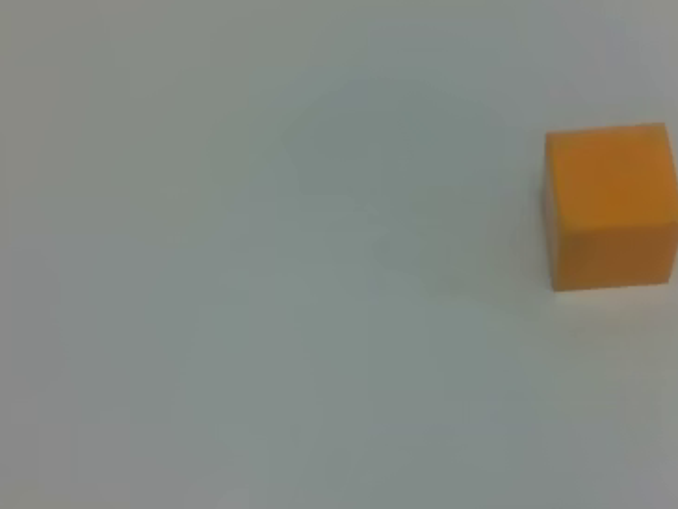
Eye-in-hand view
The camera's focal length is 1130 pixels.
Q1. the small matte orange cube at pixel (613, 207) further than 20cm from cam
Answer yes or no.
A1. yes

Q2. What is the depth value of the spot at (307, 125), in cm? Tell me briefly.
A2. 44.4cm.

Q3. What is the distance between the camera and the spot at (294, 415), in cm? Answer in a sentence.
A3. The spot at (294, 415) sits about 38.1cm away.

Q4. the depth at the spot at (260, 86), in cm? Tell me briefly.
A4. Looks like 45.7cm.

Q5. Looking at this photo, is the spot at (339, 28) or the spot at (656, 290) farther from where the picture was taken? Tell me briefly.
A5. The spot at (339, 28).

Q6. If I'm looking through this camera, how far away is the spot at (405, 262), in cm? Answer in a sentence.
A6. That's 40.7cm.

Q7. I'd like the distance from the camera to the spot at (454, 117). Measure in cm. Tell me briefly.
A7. 43.8cm from the camera.

